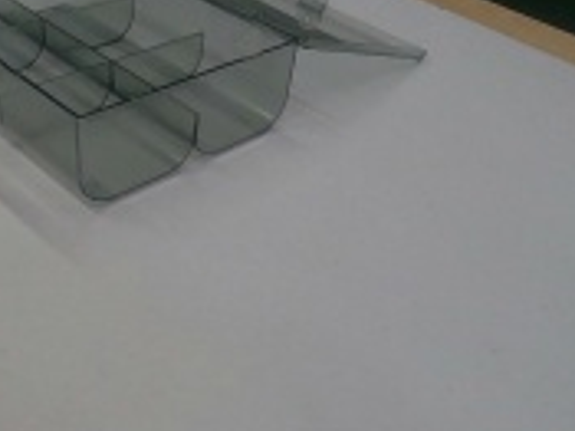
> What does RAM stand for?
Random access memory
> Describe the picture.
An open, see-through plastic box with dividers sits on a plain white surface, with a light brown edge and a dark area in the top right corner.
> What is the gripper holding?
Nothing that can be seen.
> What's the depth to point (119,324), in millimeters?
240
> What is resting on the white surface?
A clear plastic box with compartments is on the white surface.
